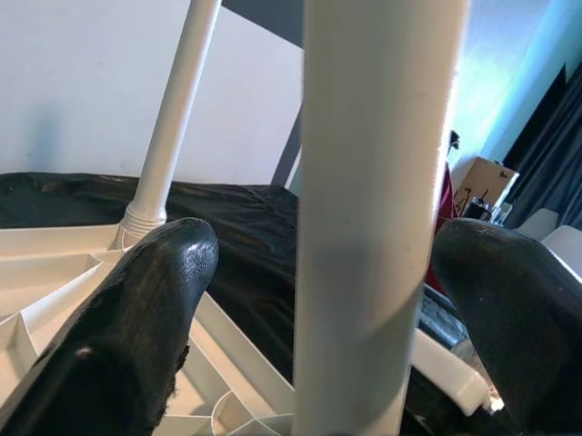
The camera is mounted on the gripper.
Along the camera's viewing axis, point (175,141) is 44.8 centimetres out.
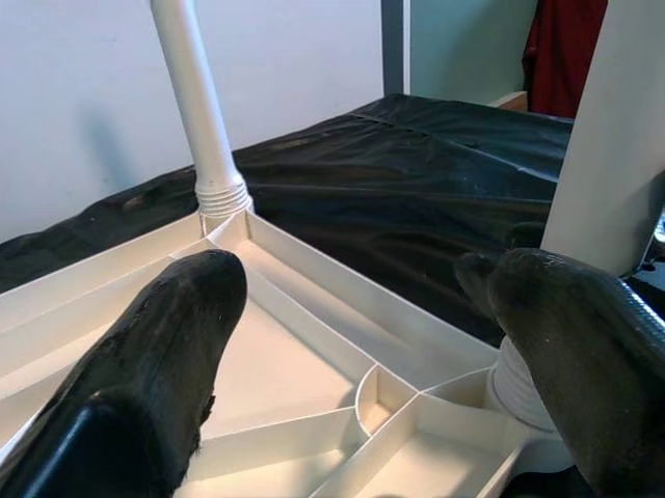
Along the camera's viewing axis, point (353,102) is 90.3 centimetres out.
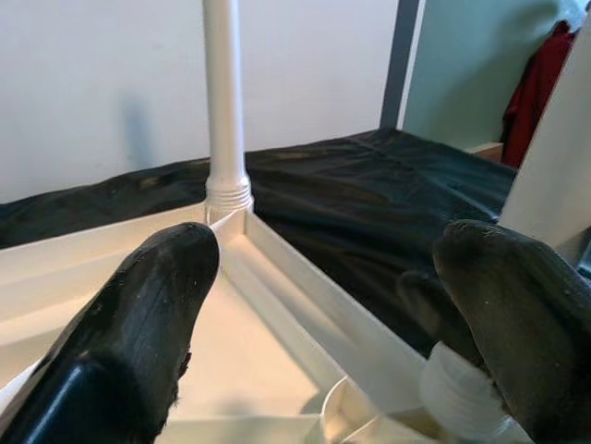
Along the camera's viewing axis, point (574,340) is 5.9 centimetres out.
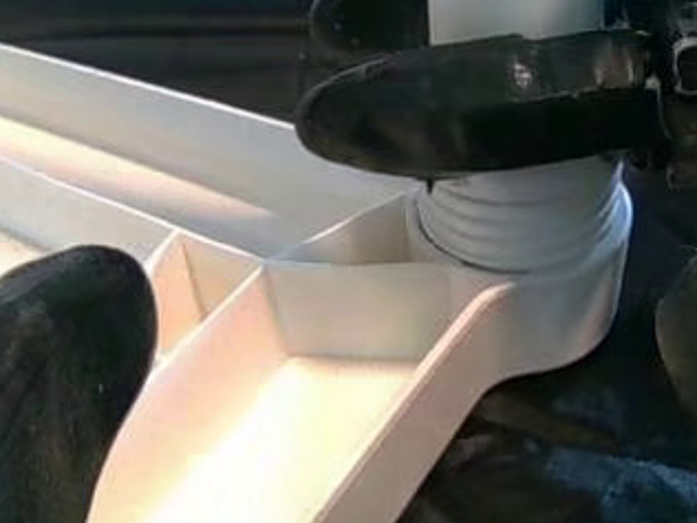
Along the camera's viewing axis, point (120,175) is 34.6 centimetres out.
